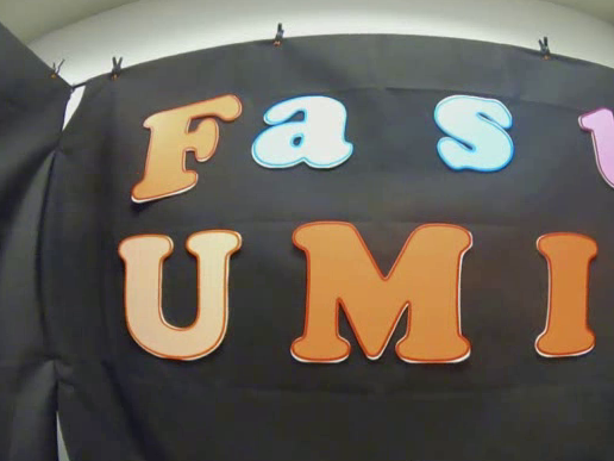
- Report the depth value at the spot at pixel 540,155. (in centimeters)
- 71.6 centimeters
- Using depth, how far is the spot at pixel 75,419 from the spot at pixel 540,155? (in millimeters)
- 1318 millimeters
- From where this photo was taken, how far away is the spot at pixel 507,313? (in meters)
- 0.654 meters
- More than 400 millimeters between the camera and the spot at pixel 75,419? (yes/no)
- Yes
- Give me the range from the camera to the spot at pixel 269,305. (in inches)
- 29.7 inches
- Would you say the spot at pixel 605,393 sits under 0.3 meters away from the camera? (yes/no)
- No
